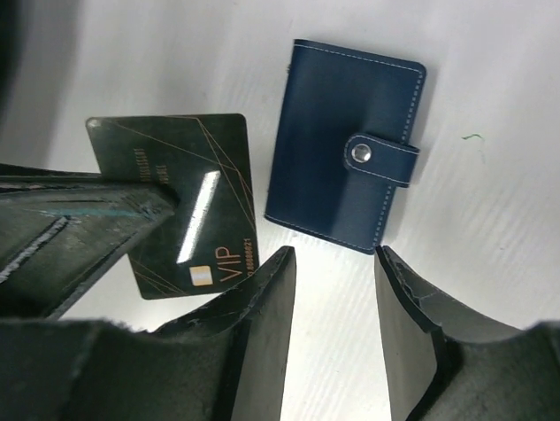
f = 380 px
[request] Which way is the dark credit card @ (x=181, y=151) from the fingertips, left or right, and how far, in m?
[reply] 0.06 m left
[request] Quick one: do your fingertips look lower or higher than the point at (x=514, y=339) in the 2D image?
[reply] higher
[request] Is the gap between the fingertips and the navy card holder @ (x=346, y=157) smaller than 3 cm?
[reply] no
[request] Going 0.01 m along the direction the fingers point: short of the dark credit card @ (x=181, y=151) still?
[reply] yes
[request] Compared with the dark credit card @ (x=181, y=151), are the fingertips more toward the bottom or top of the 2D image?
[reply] bottom
